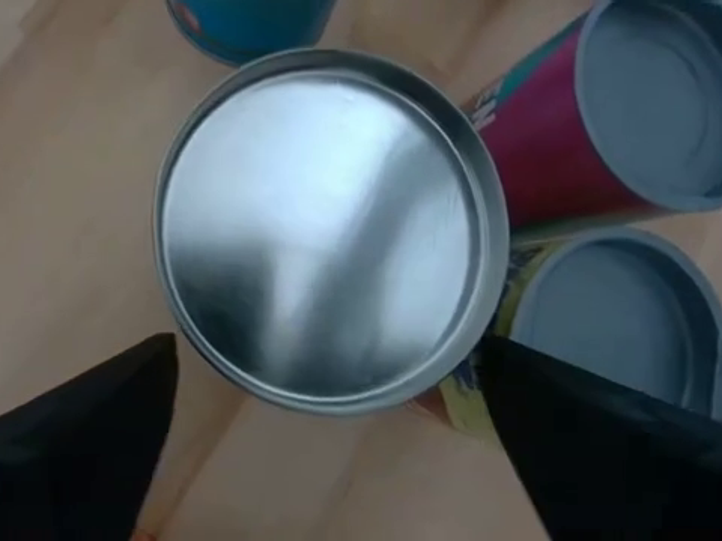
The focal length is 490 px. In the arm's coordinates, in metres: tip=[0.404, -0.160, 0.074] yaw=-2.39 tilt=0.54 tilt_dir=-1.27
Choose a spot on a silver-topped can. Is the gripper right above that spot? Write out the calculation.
Silver-topped can: at (333, 248)
Going straight down, the gripper lands at: (337, 359)
Error right in the picture ≈ -0.002 m
Error up in the picture ≈ 0.025 m
Picture right, in the arm's axes = (cos(yaw), sin(yaw)) = (cos(-2.39), sin(-2.39)) = (-0.731, -0.683)
Picture up, in the arm's axes = (-sin(yaw), cos(yaw)) = (0.683, -0.731)
Move = error right × picture right + error up × picture up = -0.002 × (-0.731, -0.683) + 0.025 × (0.683, -0.731) = (0.019, -0.017) m
New position = tip + move = (0.404, -0.160) + (0.019, -0.017) = (0.423, -0.177) m
Distance to move = √(0.019² + (-0.017)²) = 0.025 m
Lined up (within 0.02 m)? 0.025 ≥ 0.02, so no
